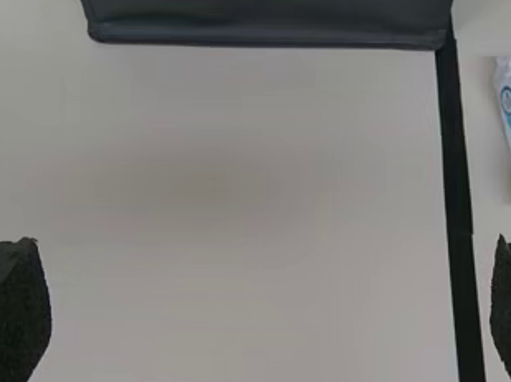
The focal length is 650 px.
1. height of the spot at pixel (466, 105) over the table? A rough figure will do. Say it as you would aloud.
zero millimetres
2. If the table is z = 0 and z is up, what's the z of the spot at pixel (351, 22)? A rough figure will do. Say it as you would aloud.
twenty-two millimetres
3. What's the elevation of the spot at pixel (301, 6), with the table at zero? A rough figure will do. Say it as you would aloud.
thirty-eight millimetres
